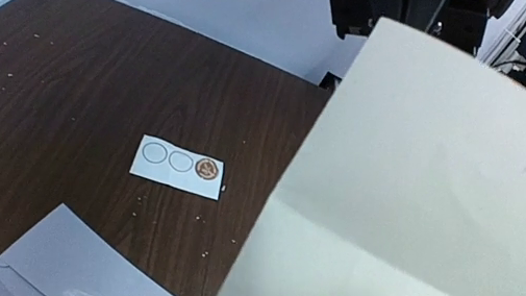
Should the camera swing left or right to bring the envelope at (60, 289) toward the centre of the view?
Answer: left
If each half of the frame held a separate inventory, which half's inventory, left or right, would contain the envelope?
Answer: left
